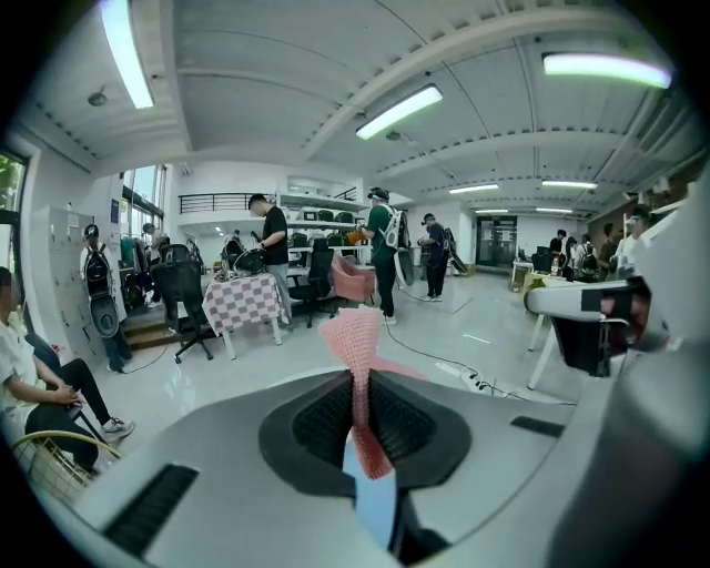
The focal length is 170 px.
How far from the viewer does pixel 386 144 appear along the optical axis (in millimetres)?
2348

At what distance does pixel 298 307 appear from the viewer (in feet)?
7.685

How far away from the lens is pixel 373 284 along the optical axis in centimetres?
262.4

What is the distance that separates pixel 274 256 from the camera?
1.646m

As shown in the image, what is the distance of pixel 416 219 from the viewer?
212.47 inches

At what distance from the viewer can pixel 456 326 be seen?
6.362 ft

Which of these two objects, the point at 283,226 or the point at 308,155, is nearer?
the point at 283,226

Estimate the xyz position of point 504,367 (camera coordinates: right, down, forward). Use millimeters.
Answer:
(1315, 722, 1126)

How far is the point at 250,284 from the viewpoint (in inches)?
53.92

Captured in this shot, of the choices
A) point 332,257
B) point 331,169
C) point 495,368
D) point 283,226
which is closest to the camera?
point 495,368

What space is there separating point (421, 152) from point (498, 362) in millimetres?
3444

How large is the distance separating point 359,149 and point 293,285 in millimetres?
2648

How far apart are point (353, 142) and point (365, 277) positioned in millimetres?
2312

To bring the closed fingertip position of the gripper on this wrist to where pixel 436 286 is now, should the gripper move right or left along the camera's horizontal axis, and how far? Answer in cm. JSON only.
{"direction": "right", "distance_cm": 145.1}

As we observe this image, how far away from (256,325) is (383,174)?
3865mm

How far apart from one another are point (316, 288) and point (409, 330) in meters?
1.278

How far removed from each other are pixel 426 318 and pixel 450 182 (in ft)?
11.975

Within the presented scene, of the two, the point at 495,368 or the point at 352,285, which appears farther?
the point at 352,285

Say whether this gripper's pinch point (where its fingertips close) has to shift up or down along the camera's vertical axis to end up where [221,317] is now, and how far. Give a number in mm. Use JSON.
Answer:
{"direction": "down", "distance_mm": 215}

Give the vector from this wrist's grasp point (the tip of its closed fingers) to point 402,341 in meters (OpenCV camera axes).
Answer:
(0.476, 0.527, 1.612)

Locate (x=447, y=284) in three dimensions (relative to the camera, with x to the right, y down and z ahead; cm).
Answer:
(234.6, -6.9, 403.7)

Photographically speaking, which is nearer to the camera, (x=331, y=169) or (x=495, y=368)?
(x=495, y=368)

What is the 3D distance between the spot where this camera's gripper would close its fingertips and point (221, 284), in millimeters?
1602

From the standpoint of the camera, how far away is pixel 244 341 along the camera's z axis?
5.428 feet

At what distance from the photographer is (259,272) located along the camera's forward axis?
1631mm

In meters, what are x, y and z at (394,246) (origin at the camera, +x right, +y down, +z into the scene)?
(0.415, -0.449, 1.808)

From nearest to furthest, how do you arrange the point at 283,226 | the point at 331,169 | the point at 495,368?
1. the point at 495,368
2. the point at 283,226
3. the point at 331,169
